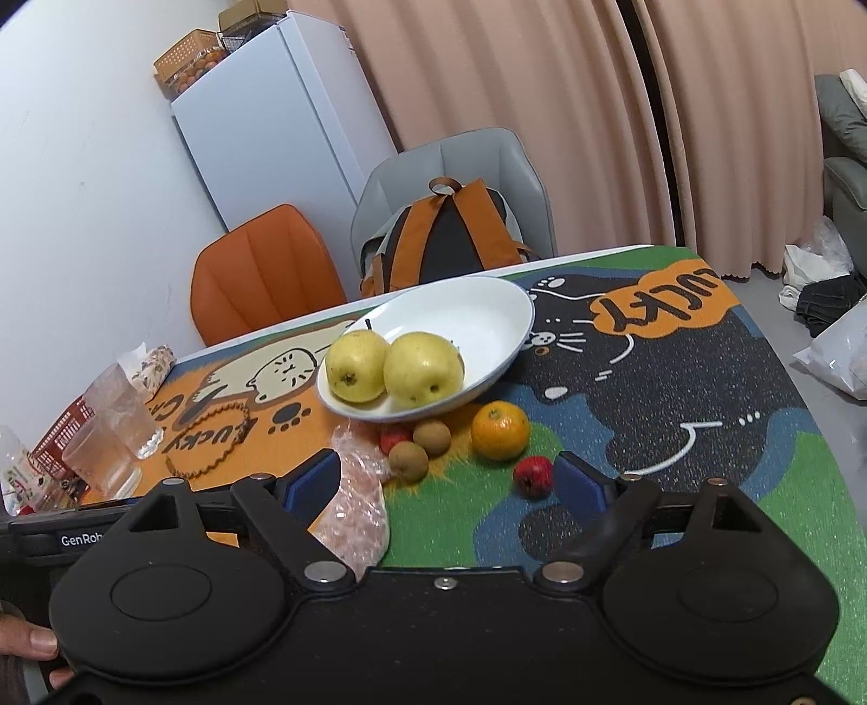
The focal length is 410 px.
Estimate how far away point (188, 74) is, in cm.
85.2
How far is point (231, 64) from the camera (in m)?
0.83
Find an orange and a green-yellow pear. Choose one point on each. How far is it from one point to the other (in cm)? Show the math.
Orange: at (501, 427), depth ≈ 24.6 cm
Green-yellow pear: at (422, 373), depth ≈ 27.6 cm
Offset across the image ≈ 5.9 cm
Depth offset = 27.6 − 24.6 = 3.0 cm
Total distance = √(offset across the image² + depth offset²) = √(5.9² + 3.0²) = 6.6 cm
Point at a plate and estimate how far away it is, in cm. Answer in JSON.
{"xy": [486, 314], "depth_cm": 38.7}
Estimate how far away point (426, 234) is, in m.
0.77
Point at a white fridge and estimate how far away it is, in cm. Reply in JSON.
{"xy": [284, 123], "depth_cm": 95.4}
